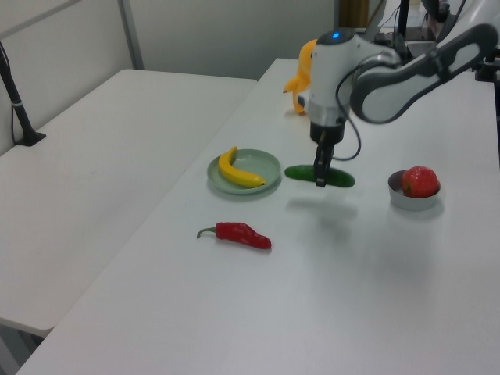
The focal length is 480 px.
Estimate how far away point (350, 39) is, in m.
0.89
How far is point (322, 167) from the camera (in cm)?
103.4
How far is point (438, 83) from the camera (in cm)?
82.5
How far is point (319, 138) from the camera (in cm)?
102.3
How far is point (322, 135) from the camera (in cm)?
101.5
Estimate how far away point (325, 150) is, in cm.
103.6
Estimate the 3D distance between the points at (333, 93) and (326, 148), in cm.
13.8
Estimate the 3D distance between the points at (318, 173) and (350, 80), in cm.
23.0
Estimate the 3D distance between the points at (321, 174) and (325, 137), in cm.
9.3
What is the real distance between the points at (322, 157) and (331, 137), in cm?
4.9
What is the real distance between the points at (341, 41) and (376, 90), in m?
0.12
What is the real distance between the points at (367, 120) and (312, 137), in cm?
18.3
